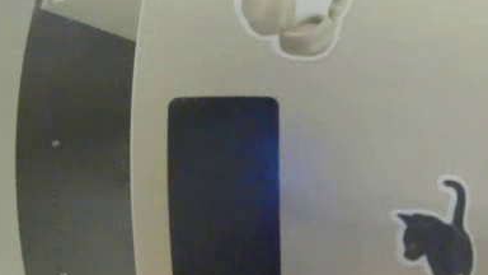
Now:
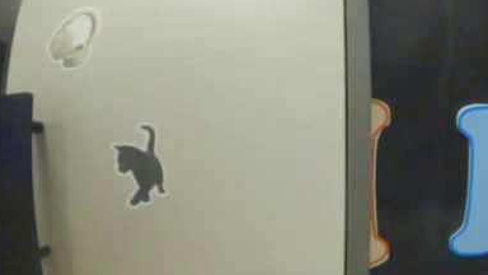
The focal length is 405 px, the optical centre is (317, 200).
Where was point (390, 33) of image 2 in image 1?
out of view
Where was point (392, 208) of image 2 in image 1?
out of view
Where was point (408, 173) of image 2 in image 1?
out of view
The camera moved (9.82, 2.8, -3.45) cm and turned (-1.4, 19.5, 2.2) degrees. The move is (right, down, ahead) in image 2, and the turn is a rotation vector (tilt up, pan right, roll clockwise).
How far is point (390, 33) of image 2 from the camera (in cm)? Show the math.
In image 1: out of view, so can't triangulate
Estimated depth ~ 61.5 cm
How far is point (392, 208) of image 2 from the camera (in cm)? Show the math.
In image 1: out of view, so can't triangulate
Estimated depth ~ 66.3 cm
